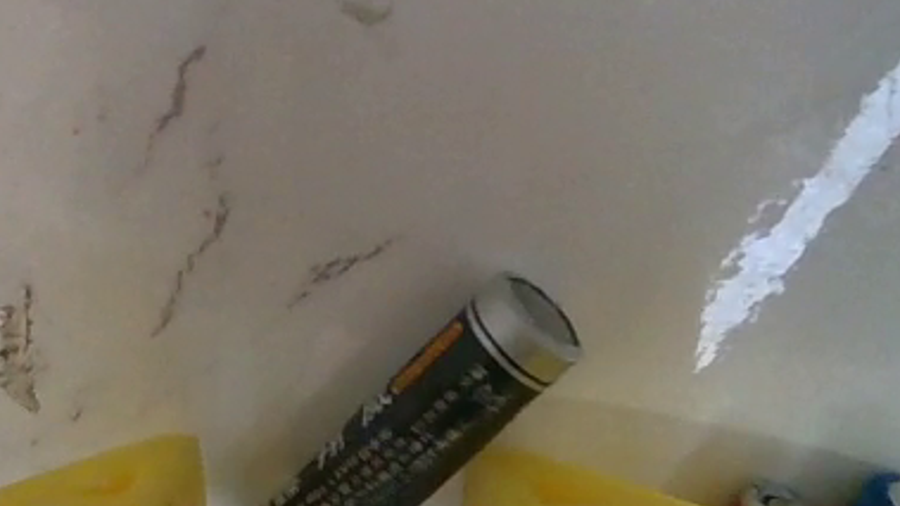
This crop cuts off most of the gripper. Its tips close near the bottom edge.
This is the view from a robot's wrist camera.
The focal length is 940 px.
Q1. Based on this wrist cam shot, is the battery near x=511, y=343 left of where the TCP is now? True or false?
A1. false

